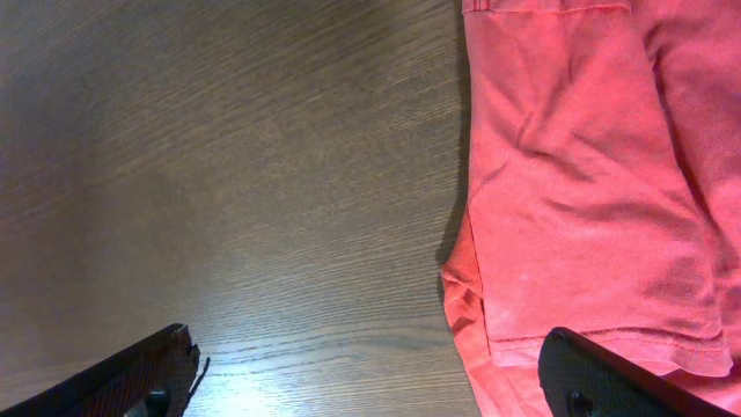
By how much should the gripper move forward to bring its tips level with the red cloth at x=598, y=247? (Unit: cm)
9.4
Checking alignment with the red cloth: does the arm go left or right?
right
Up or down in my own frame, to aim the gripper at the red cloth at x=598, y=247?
down
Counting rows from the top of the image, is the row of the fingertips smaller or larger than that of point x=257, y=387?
smaller
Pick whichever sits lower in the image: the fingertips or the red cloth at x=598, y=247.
the fingertips
